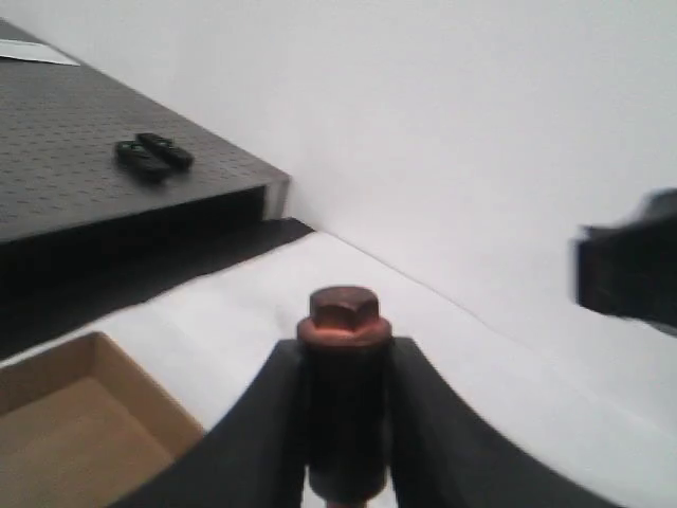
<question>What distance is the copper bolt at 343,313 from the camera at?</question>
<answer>Approx. 10.7 cm</answer>
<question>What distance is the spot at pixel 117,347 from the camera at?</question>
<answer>Approx. 46.5 cm</answer>
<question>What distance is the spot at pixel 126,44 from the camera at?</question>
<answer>Approx. 113.9 cm</answer>
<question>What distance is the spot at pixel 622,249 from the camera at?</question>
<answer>Approx. 14.9 cm</answer>
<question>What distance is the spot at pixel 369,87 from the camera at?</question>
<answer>Approx. 81.1 cm</answer>
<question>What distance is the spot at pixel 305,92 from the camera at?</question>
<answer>Approx. 88.8 cm</answer>
